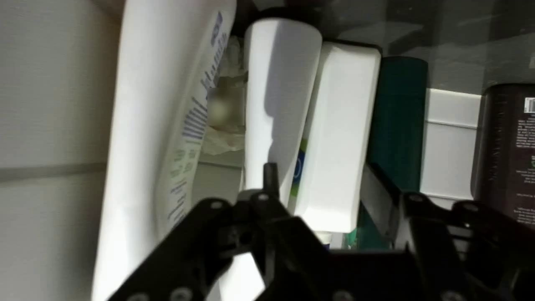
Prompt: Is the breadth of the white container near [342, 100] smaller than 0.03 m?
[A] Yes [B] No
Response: [B] No

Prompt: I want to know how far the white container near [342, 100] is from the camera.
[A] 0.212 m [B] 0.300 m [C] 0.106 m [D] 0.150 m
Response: [A] 0.212 m

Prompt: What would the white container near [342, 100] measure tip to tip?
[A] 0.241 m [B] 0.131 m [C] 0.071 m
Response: [B] 0.131 m

